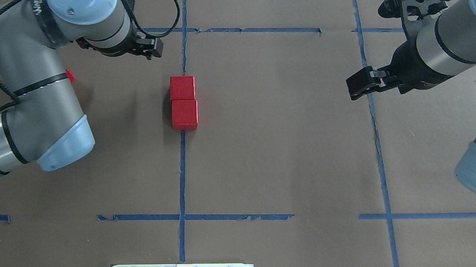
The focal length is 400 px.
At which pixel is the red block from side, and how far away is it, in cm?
(184, 112), 77.9 cm
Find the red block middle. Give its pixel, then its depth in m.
(181, 87), 0.795 m
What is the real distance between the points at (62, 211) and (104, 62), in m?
0.314
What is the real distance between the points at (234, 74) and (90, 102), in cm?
31.3
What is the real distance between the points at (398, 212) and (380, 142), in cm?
13.8
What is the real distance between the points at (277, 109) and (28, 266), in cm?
56.2
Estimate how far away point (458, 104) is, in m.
0.839
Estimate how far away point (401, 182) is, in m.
0.788
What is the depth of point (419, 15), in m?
0.551
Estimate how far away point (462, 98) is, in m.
0.847
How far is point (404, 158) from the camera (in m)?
0.799
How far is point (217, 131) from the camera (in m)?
0.817
